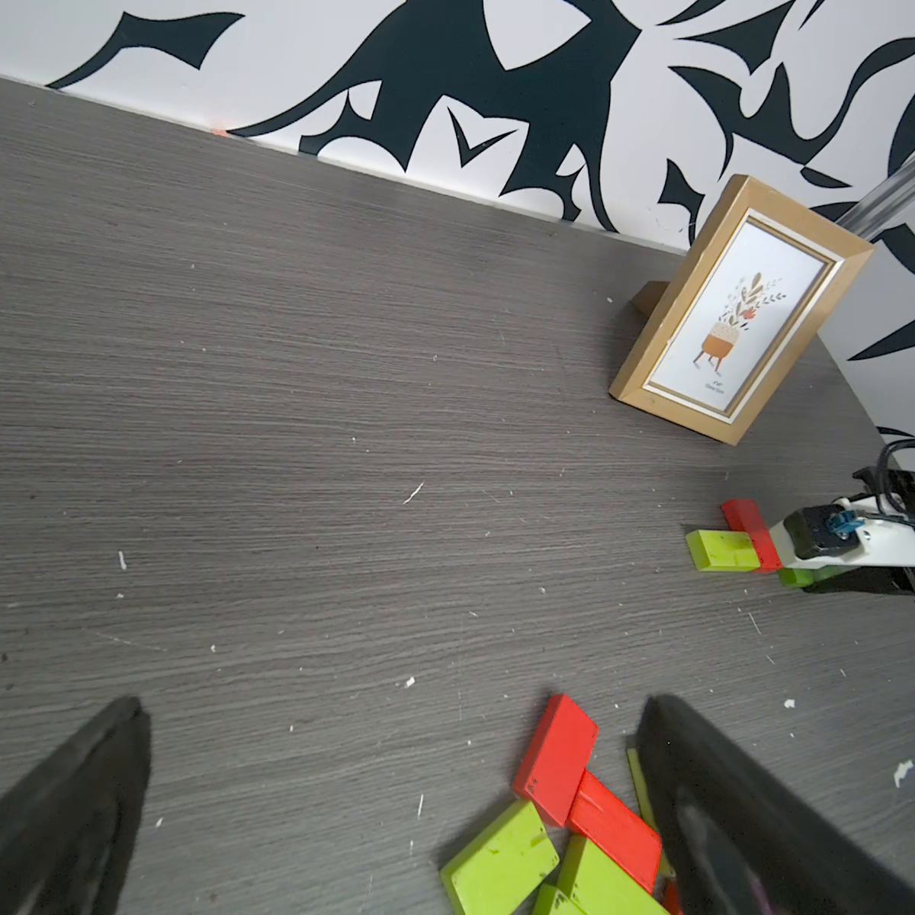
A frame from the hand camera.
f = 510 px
the red block at <547, 779> alignment move from the gripper axis (mm; count right and down as positive) ... 93, 206
the lime green block at <491, 874> offset from fingertips (mm; positive means right and down and forward) ... 54, 215, 76
the red block at <547, 779> forward offset from the jaw tips along the gripper's axis (mm) ... 116
